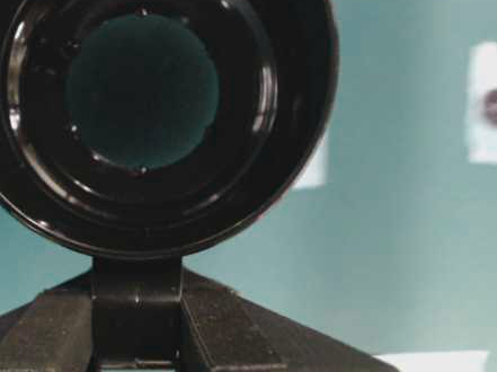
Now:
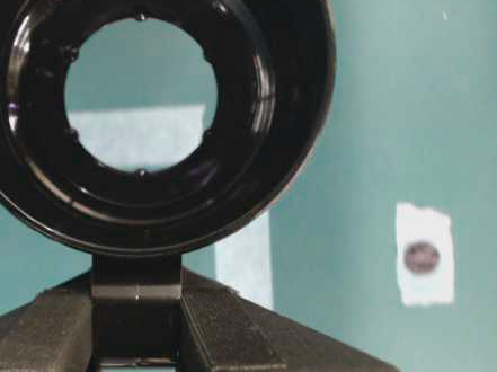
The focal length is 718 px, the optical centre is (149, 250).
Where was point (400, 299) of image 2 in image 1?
[471, 154]
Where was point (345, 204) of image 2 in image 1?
[414, 40]
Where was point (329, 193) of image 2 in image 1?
[397, 25]
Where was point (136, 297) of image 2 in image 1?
moved
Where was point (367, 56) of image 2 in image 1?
out of view
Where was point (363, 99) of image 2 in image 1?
out of view
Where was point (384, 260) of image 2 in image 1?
[456, 108]
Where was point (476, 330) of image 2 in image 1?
out of view
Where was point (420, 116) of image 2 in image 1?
out of view
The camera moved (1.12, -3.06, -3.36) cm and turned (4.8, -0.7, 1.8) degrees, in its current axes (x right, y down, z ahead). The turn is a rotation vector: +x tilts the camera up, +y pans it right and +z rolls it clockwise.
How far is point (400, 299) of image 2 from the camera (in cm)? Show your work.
Same point in image 1: (471, 154)
Lens distortion: small
Without the rotation = (471, 154) rotated by (-4.8, 0.7, -1.8) degrees = (477, 204)
Shift in y = 204 - 299 = -95 px
Pixels from centre = 204 - 250 = -46 px
Depth = (focal length · move down - pixels from centre · move ahead) / shift = (718 · (-3.06) - (-46) · (-3.36)) / (-95) = (-2197.08 - 154.56) / (-95) = -2351.64 / (-95) = 24.8 cm
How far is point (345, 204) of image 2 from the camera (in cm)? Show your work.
Same point in image 1: (414, 40)
Lens distortion: small
Without the rotation = (414, 40) rotated by (-4.8, 0.7, -1.8) degrees = (413, 95)
Shift in y = 95 - 204 = -109 px
Pixels from centre = 95 - 250 = -155 px
Depth = (focal length · move down - pixels from centre · move ahead) / shift = (718 · (-3.06) - (-155) · (-3.36)) / (-109) = (-2197.08 - 520.8) / (-109) = -2717.88 / (-109) = 24.9 cm
